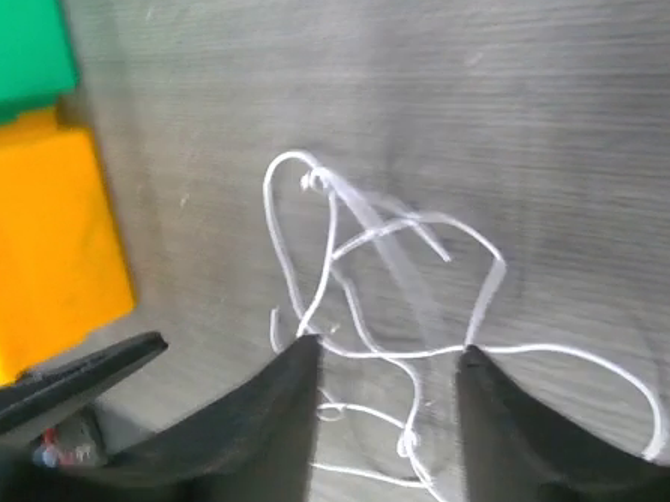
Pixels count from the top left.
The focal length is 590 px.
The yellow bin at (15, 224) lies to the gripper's left.
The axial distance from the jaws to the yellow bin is 107 millimetres.
